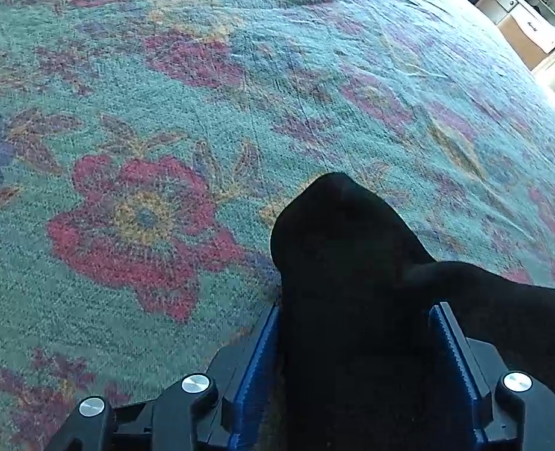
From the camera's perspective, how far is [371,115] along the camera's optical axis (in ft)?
0.872

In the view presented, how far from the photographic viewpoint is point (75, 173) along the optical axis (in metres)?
0.139

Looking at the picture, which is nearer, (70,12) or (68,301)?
(68,301)

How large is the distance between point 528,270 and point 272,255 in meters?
0.237

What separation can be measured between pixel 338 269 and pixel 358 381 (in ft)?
0.132

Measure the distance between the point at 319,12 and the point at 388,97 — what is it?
0.433 feet

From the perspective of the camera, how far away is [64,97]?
0.154m

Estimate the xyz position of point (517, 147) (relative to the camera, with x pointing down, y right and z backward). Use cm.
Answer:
(-10.8, 32.2, -41.5)

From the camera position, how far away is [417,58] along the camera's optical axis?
1.327 ft

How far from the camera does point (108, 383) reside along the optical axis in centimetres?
10.5

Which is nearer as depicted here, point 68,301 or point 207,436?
point 207,436

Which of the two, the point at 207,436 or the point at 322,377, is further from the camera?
the point at 322,377

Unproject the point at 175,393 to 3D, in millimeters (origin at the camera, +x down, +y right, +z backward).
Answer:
(38, -25, -77)

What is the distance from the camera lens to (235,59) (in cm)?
22.7

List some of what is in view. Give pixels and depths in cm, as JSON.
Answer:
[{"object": "floral bedspread", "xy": [114, 88], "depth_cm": 17.2}]

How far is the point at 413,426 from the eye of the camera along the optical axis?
0.347 feet

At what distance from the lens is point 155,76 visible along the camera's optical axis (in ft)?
0.619

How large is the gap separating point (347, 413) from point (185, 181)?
0.377 feet
